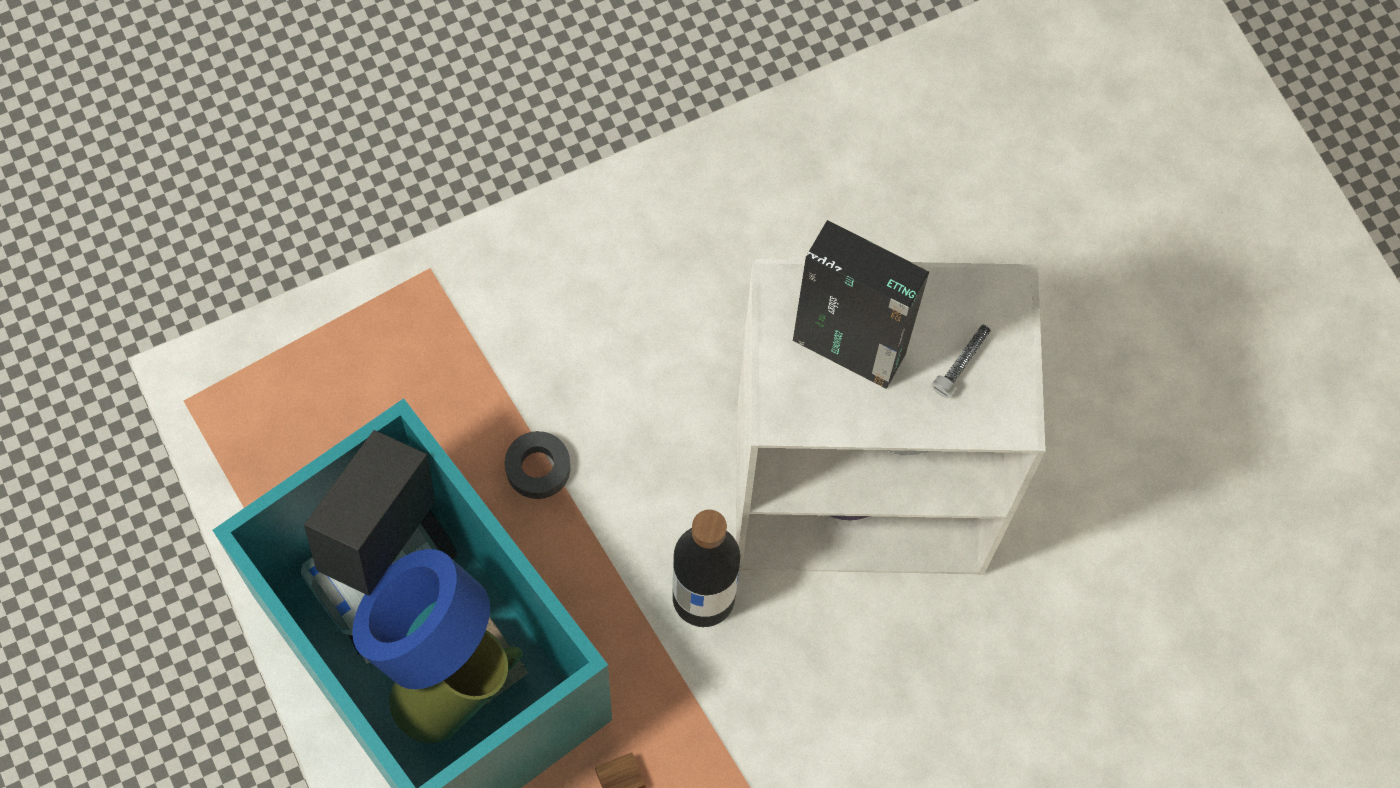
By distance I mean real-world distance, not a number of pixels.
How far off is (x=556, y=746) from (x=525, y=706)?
0.272 feet

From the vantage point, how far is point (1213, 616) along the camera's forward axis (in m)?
2.204

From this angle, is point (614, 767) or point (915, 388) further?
point (614, 767)

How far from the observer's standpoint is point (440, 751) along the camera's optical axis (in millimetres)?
2138

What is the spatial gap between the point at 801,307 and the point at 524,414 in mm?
511

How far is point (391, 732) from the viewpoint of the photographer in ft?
7.033

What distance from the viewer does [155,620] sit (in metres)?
2.815

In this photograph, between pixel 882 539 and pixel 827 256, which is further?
pixel 882 539

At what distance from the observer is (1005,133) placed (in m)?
2.376

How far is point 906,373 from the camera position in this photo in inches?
74.35

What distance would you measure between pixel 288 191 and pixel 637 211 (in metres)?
0.831

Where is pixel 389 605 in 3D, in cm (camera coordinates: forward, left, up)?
(201.0, 27.0, -18.4)

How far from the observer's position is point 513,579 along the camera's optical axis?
2.047 m

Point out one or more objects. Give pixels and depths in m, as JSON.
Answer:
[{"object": "bolt", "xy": [962, 361], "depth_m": 1.878}]

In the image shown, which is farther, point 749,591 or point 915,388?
point 749,591

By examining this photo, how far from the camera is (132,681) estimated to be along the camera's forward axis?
2.788m

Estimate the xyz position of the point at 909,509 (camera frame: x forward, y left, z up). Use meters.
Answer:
(2.038, -0.185, -0.102)

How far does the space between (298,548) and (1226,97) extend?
3.461ft
